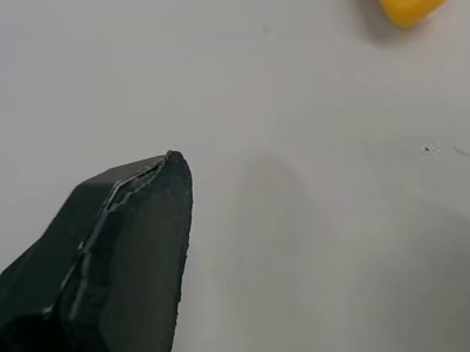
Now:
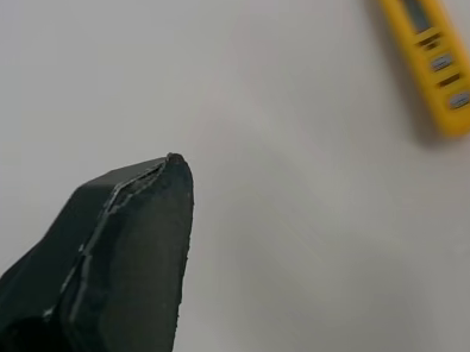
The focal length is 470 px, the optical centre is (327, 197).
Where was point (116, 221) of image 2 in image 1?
on the gripper
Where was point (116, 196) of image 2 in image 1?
on the gripper
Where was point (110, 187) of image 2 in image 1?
on the gripper
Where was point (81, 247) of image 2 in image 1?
on the gripper
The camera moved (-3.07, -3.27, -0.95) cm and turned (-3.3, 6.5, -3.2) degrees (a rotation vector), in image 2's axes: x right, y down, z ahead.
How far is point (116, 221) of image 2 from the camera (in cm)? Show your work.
Match in image 1: it moves with the camera, so can't triangulate
Estimated depth ≈ 6.3 cm
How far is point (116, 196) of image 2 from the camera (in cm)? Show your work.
Match in image 1: it moves with the camera, so can't triangulate
Estimated depth ≈ 6.6 cm
